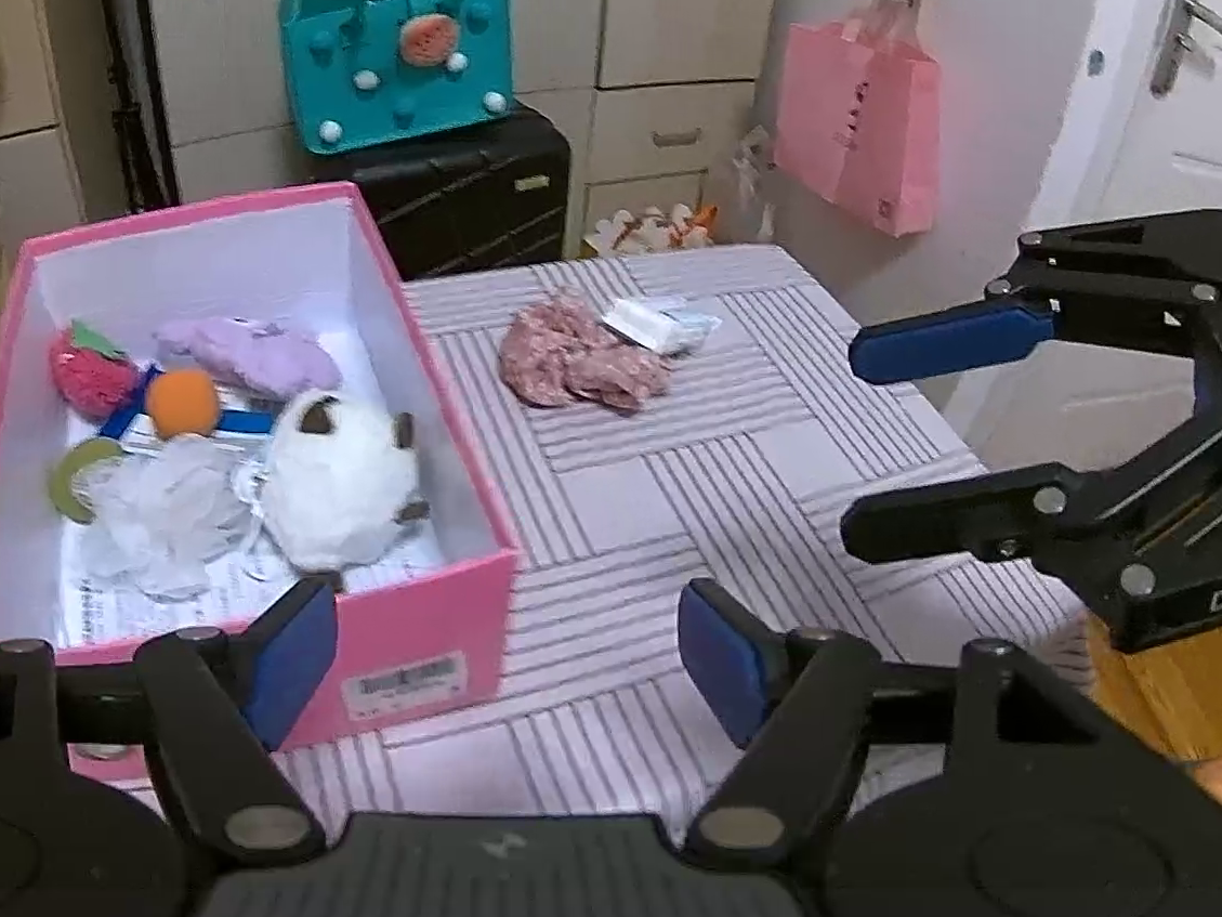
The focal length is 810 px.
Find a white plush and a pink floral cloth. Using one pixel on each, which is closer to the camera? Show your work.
White plush: pixel (342, 486), depth ≈ 35.7 cm
Pink floral cloth: pixel (559, 355), depth ≈ 48.3 cm
Compare the depths: 35.7 < 48.3
Closer: white plush
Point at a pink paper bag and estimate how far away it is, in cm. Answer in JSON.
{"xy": [859, 101], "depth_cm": 106.3}
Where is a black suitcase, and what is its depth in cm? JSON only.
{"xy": [475, 198], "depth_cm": 108.2}
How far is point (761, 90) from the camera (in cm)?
139.3
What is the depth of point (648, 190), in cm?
147.8
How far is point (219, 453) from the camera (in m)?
0.38
